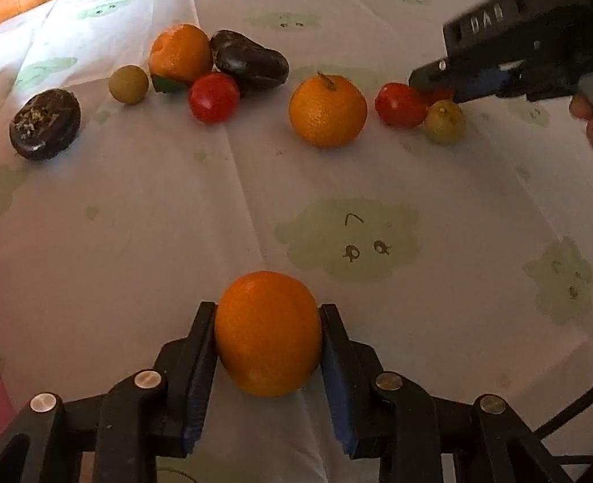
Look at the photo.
Say the depth of the small green fruit at pixel <129, 84>. I need it in centimetres. No need to be exact. Somewhere near 17 centimetres.
How distant is the small green fruit at pixel <129, 84> from the stemmed orange at pixel <328, 110> (centimetres)? No need to be exact. About 12 centimetres.
Depth estimate for the stemmed orange at pixel <328, 110>, please. I need it in centimetres. No need to be exact. Estimated at 16 centimetres.
depth of the white tablecloth at pixel <155, 193>
I need it in centimetres. No need to be exact. I'd say 15 centimetres.
Tell me whether the yellow-green fruit at pixel <444, 122> is closer to the camera than the dark wrinkled fruit at pixel <46, 124>. Write 1 for yes and 0 for no. 0
Estimate the true distance between the dark wrinkled fruit at pixel <46, 124> and the dark avocado at pixel <249, 61>. I need it in centimetres. No need to be exact. roughly 12 centimetres
Which has the lower depth value, the dark avocado at pixel <249, 61> or pixel <409, 323>? Pixel <409, 323> is the nearer one.
Along the viewing direction, how far away is the tomato at pixel <213, 97> (centimetres)? No need to be exact. It's roughly 17 centimetres from the lens.
